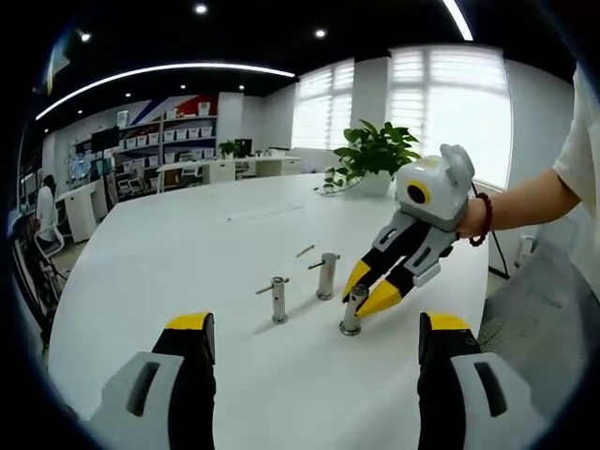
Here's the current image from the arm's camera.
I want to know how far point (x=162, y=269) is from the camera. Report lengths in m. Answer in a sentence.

Along the camera's viewing axis, point (x=162, y=269) is 0.275 m out.

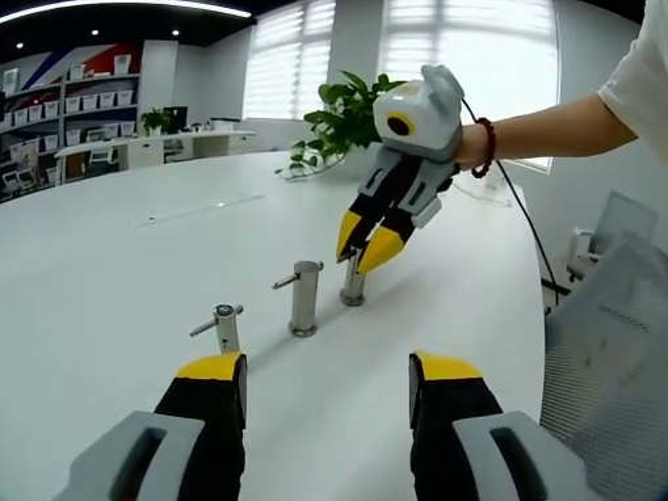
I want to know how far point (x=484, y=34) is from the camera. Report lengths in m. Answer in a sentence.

Along the camera's viewing axis, point (x=484, y=34) is 1.602 m out.

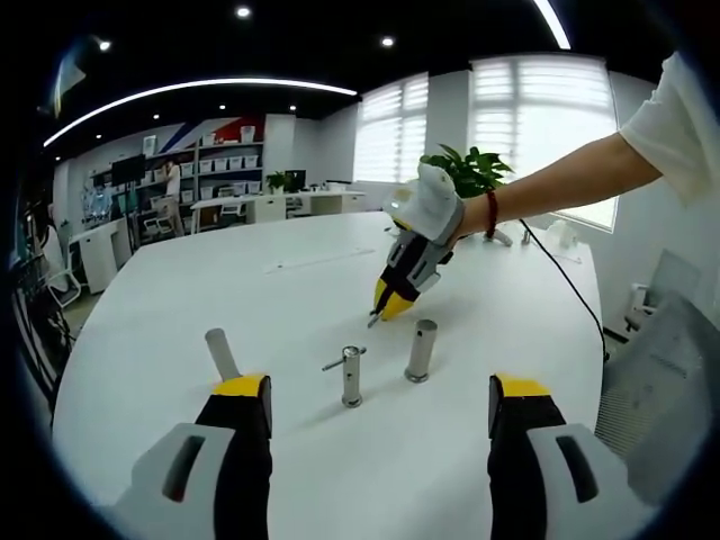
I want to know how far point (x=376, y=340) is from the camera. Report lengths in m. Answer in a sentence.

Along the camera's viewing axis, point (x=376, y=340) is 0.284 m out.

